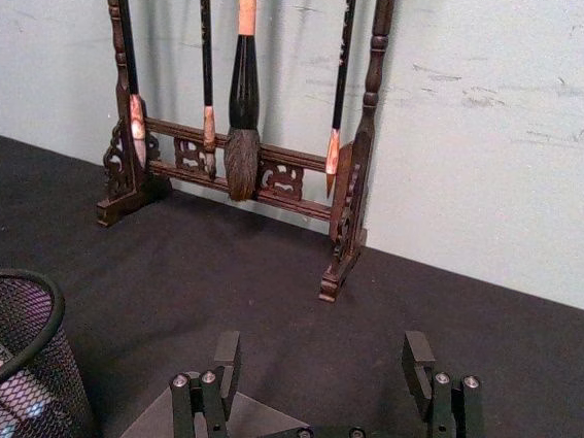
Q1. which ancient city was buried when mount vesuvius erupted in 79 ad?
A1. pompeii was buried by the eruption, along with nearby towns like herculaneum.

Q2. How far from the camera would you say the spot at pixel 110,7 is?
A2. Maybe 36.2 cm.

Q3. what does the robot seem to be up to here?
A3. it seems to be working around a rack of hanging brushes, maybe to take one off or hang one up.

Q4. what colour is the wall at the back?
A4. the wall is a pale grey-white.

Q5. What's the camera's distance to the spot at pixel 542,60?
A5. Approximately 28.5 cm.

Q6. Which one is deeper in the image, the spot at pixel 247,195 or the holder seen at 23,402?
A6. The spot at pixel 247,195 lies farther out.

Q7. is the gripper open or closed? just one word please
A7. open

